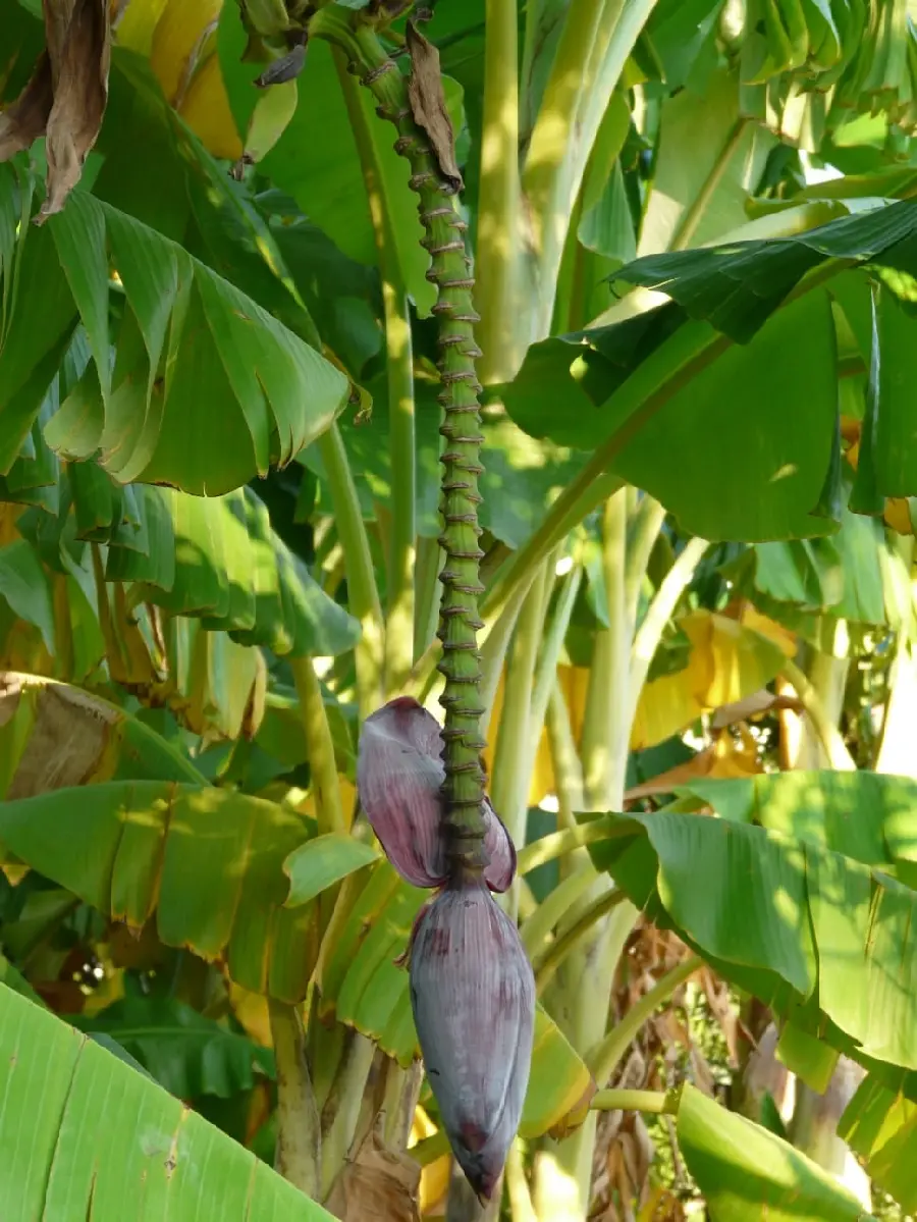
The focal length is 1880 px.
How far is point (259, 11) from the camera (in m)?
1.368
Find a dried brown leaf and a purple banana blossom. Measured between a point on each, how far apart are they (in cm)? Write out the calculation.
Dried brown leaf: pixel (431, 104), depth ≈ 119.6 cm
Purple banana blossom: pixel (473, 1024), depth ≈ 116.3 cm
Difference in the image plane ≈ 57.8 cm
Depth difference = 119.6 - 116.3 = 3.3 cm
Total distance = √(difference in the image plane² + depth difference²) = √(57.8² + 3.3²) = 57.9 cm
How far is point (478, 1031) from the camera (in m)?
1.163
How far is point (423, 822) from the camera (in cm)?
119.8
